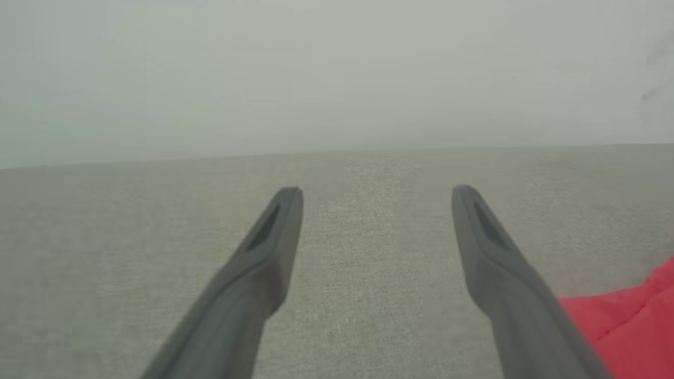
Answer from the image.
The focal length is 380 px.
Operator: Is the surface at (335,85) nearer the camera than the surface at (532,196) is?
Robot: No
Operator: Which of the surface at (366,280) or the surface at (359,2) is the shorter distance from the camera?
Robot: The surface at (366,280)
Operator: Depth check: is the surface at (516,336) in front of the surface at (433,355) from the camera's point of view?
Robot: Yes
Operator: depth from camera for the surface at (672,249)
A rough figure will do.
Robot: Approx. 11 inches
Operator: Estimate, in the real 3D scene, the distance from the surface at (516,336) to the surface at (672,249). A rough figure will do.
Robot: Approx. 13 inches
